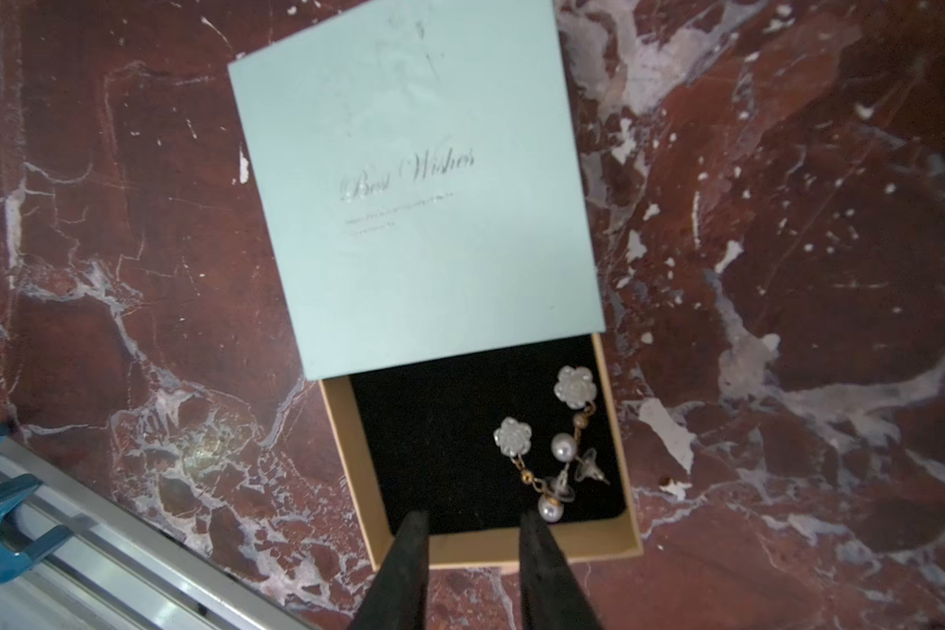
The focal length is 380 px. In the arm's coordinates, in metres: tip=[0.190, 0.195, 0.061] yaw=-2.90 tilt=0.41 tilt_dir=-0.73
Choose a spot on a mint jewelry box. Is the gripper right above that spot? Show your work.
Mint jewelry box: pixel (422, 194)
Spot straight below the gripper: (496, 462)
Gap right in the picture ≈ -0.019 m
Gap up in the picture ≈ 0.078 m
Picture right, in the arm's axes = (cos(yaw), sin(yaw)) = (cos(-2.90), sin(-2.90)) = (-0.971, -0.239)
Picture up, in the arm's axes = (-sin(yaw), cos(yaw)) = (0.239, -0.971)
Move = gap right * picture right + gap up * picture up = -0.019 * (-0.971, -0.239) + 0.078 * (0.239, -0.971) = (0.037, -0.071) m
Target = tip + move = (0.190, 0.195) + (0.037, -0.071) = (0.227, 0.124) m
Length of the move = sqrt(0.037^2 + (-0.071)^2) = 0.080 m
Lined up (within 0.02 m)? 0.080 >= 0.02, so no
